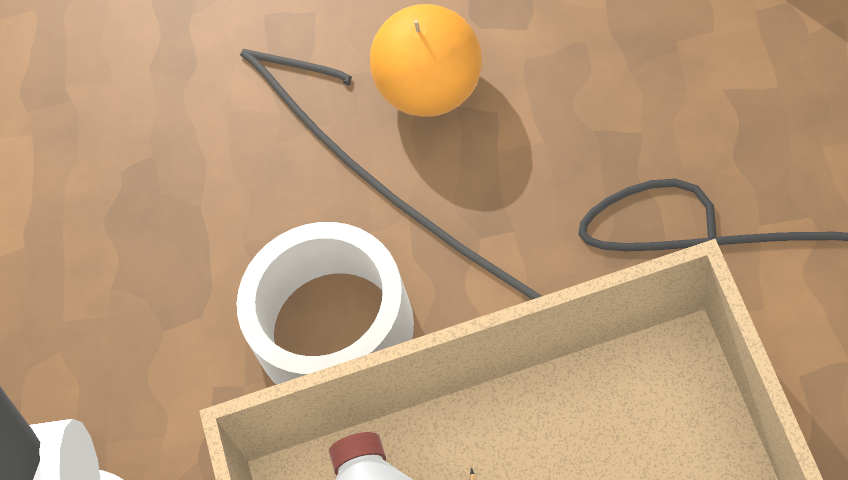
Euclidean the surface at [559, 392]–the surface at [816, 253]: 17.6 centimeters
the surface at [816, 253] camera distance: 91.1 centimeters
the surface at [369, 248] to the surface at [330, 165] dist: 10.6 centimeters
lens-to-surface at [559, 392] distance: 89.1 centimeters
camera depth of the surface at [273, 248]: 91.1 centimeters
